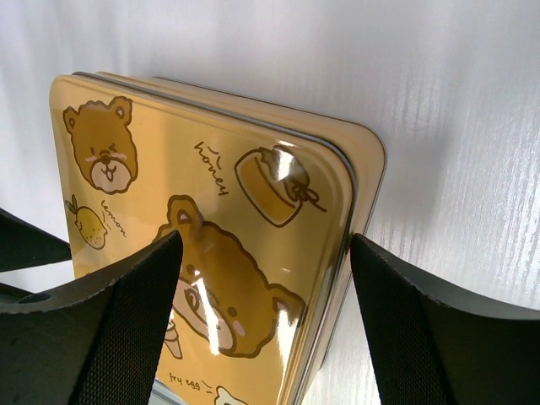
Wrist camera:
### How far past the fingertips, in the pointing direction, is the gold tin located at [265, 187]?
0.7 cm

